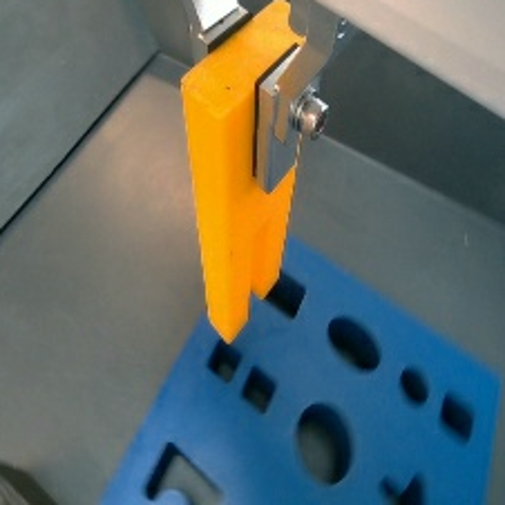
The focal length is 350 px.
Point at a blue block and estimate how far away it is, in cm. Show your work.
Position in the image: (407, 414)
Edge pixels: (173, 373), (490, 373)
Span in pixels = 490 − 173 = 317 px
True span ≈ 25.8 cm
Depth = focal length × true span / span in pixels = 350 × 25.8 / 317 = 28.5 cm
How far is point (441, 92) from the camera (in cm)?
37.2
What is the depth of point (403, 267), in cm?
37.9
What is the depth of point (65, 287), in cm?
37.1
